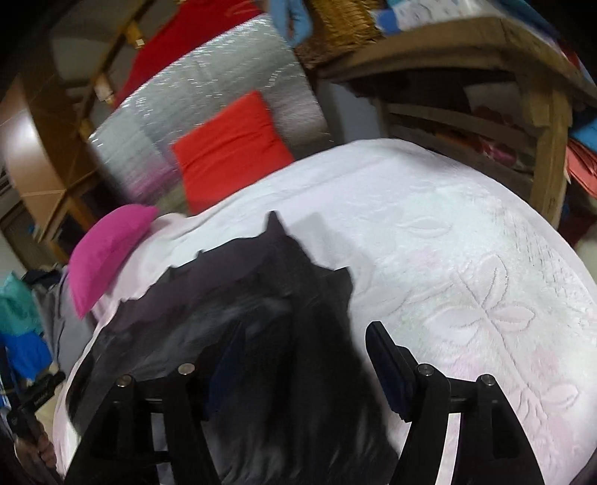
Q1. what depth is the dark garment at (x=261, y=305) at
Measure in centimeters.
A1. Looks like 18.5 cm.

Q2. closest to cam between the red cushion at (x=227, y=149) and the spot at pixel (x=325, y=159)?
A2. The spot at pixel (x=325, y=159) is closer.

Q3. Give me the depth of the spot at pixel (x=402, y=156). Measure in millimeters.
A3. Roughly 386 mm from the viewpoint.

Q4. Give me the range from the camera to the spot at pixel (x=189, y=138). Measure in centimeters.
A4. It's about 70.9 cm away.

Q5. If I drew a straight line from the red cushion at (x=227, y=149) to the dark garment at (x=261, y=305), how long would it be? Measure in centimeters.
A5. The distance is about 67.6 cm.

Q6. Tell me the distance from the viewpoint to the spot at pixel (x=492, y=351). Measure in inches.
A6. Its depth is about 5.0 in.

